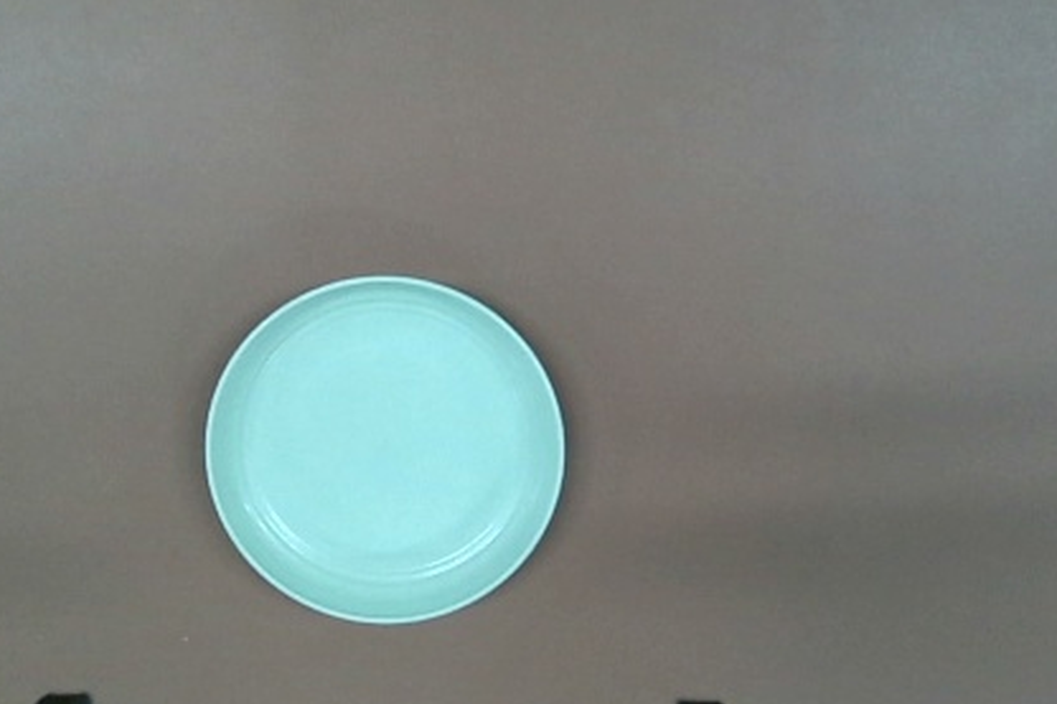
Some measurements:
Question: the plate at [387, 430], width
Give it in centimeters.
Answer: About 19.8 cm across.

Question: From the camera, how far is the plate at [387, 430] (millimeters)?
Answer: Looks like 562 mm.

